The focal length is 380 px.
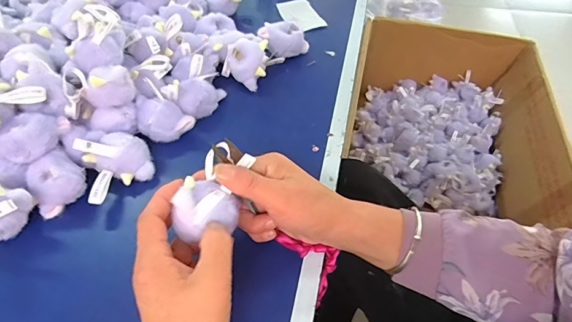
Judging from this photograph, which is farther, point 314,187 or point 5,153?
point 5,153

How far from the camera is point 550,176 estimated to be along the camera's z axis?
0.842 m

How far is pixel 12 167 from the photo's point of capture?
1.263ft

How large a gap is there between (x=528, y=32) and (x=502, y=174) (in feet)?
3.383

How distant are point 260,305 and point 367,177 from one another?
0.235 m

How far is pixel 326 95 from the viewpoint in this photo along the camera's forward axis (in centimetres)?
52.3

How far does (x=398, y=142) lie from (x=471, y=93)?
0.300 meters

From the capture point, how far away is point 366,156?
1.095 m

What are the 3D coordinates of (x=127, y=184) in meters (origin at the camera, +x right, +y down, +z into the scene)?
(-0.169, 0.025, 0.411)

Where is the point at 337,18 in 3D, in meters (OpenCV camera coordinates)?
(0.089, -0.245, 0.659)

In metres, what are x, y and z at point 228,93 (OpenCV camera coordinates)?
(-0.078, -0.090, 0.515)

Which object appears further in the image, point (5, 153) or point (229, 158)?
point (5, 153)

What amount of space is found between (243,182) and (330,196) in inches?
3.11

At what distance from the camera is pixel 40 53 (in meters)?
0.424

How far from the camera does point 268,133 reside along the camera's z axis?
48.8 centimetres

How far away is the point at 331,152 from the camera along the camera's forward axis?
455mm

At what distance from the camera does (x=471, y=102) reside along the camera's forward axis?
114.8 centimetres

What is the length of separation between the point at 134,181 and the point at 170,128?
0.074 meters

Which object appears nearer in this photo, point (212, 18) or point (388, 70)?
point (212, 18)

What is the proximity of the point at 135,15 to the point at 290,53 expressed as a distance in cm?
24.5

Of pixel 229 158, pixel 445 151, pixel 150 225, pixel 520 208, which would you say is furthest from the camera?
pixel 445 151

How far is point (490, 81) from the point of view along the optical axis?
115.5 centimetres

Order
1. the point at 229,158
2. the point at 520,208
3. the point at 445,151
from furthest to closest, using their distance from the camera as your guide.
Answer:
the point at 445,151 > the point at 520,208 > the point at 229,158
